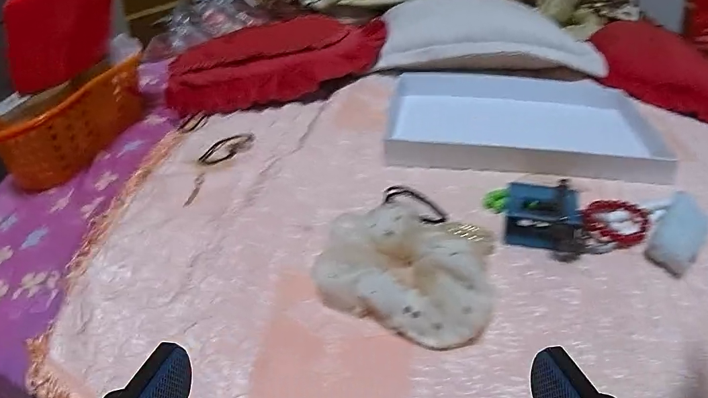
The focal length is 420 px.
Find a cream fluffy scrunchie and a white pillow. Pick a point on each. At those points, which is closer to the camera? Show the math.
Cream fluffy scrunchie: at (405, 284), depth: about 27.4 cm
White pillow: at (487, 34), depth: about 58.7 cm
Depths: 27.4 < 58.7
Closer: cream fluffy scrunchie
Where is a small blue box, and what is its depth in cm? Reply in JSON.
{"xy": [536, 216], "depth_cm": 30.5}
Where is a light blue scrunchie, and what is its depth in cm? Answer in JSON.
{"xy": [678, 232], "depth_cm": 26.8}
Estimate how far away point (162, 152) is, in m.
0.52
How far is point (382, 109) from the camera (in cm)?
54.4
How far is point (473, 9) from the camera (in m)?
0.62
